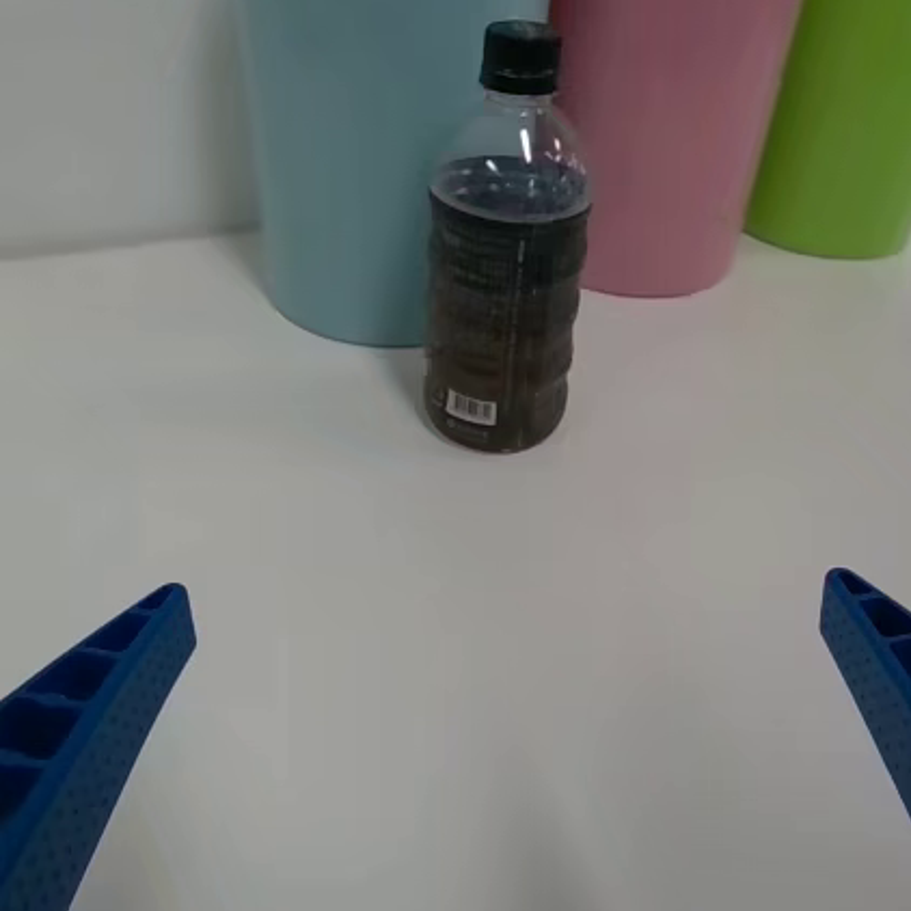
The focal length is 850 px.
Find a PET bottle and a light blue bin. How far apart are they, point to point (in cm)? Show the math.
PET bottle: at (504, 292), depth ≈ 34.6 cm
Light blue bin: at (376, 78), depth ≈ 38.1 cm
Gap across the image ≈ 11.5 cm
Depth gap = 38.1 − 34.6 = 3.5 cm
Total distance = √(gap across the image² + depth gap²) = √(11.5² + 3.5²) = 12.0 cm
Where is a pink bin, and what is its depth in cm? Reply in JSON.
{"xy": [683, 68], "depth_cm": 45.0}
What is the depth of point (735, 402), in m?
0.440
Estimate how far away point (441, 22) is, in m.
0.370
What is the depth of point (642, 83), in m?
0.457
